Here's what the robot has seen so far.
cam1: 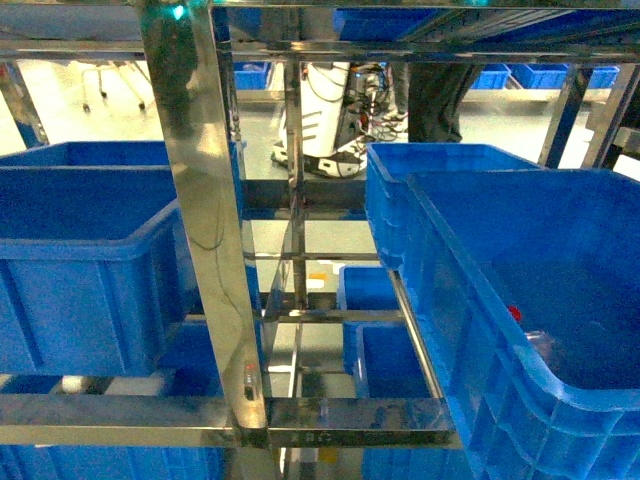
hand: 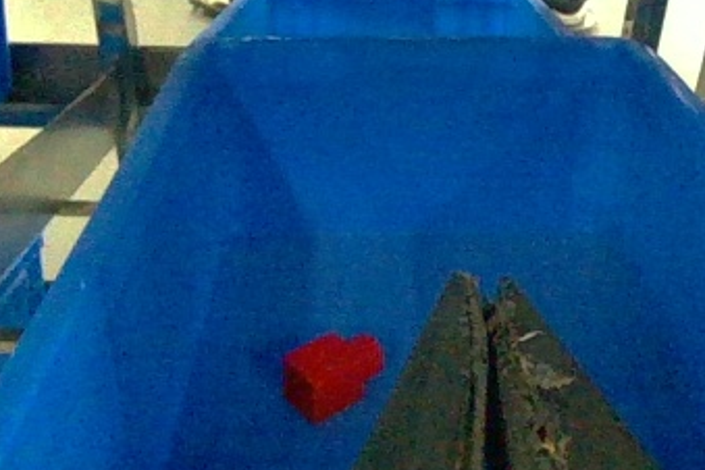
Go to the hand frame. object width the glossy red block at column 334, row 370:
4.3 centimetres
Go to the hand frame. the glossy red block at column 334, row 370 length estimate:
6.6 centimetres
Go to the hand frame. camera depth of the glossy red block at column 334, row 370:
48.0 centimetres
